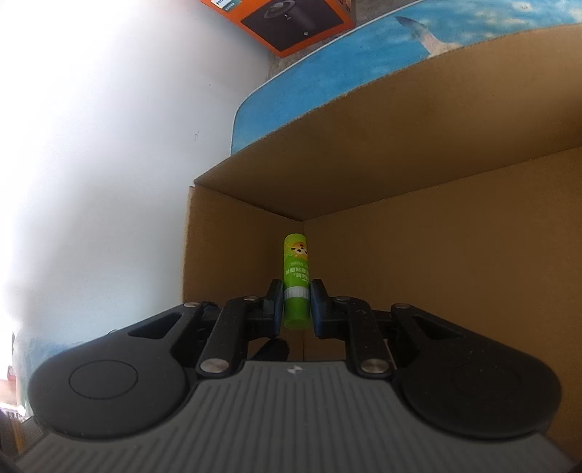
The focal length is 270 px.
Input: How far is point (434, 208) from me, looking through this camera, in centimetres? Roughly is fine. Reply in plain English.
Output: Along the camera's viewing axis, point (434, 208) is 18 centimetres out.
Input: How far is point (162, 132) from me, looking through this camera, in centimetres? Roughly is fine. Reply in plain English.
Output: Along the camera's viewing axis, point (162, 132) is 78 centimetres out.
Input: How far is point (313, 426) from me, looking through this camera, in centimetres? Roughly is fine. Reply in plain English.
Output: Along the camera's viewing axis, point (313, 426) is 4 centimetres out.
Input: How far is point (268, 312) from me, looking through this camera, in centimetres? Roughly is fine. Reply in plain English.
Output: Along the camera's viewing axis, point (268, 312) is 10 centimetres out.
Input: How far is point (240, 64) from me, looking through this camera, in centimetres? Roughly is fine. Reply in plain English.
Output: Along the camera's viewing axis, point (240, 64) is 107 centimetres out.
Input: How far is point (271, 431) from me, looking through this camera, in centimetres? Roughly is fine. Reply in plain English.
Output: Along the camera's viewing axis, point (271, 431) is 4 centimetres out.
